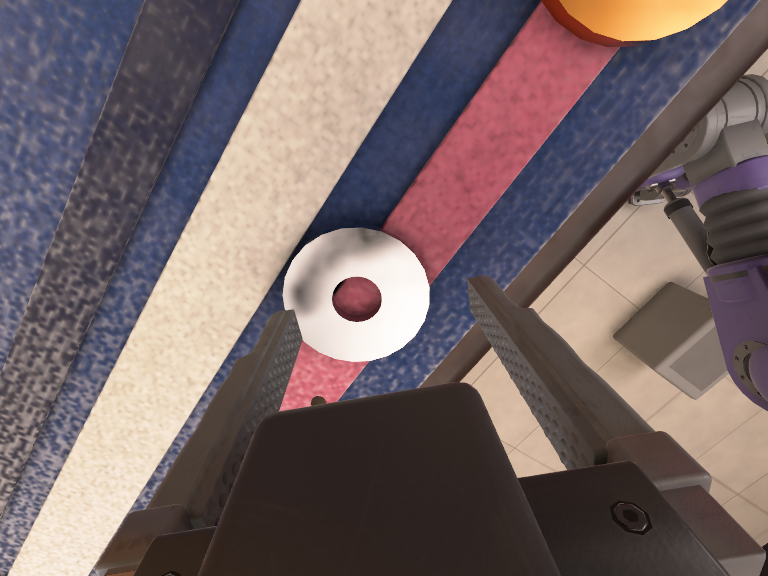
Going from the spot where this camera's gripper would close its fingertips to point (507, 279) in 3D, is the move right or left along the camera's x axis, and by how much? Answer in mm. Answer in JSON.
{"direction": "right", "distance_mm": 69}

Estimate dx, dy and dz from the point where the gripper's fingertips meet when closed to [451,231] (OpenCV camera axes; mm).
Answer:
(35, -39, 13)

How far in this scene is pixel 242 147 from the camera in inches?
6.40

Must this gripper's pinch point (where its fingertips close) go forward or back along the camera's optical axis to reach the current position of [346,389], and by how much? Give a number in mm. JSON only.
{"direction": "forward", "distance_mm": 48}

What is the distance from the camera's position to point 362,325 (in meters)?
0.191

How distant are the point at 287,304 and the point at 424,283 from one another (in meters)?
0.072

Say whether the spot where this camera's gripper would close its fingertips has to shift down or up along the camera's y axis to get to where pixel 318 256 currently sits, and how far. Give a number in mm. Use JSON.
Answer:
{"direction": "up", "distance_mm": 26}

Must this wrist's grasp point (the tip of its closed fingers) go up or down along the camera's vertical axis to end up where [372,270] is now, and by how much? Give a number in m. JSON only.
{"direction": "up", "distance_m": 0.019}

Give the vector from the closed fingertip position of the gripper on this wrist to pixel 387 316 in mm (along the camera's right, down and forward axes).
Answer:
(2, 5, 21)

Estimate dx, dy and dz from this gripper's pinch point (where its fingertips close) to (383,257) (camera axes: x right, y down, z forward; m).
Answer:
(0.000, -0.025, 0.008)

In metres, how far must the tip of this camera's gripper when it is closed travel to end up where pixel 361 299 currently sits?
0.028

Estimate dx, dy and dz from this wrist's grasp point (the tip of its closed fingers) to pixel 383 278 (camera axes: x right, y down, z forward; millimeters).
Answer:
(0, -15, 13)

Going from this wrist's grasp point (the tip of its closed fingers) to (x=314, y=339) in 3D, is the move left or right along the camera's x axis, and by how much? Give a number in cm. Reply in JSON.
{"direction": "left", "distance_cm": 3.7}

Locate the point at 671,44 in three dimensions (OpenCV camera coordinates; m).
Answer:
(0.128, -0.108, 0.159)

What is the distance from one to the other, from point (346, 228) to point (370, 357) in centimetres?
7.3

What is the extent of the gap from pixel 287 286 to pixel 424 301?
0.071m

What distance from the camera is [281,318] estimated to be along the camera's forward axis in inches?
6.16

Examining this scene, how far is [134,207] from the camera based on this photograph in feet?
0.560

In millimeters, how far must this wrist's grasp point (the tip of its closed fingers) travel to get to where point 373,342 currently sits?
33

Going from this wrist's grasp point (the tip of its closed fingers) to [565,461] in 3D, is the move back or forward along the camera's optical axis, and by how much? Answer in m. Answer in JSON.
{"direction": "back", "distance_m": 0.082}
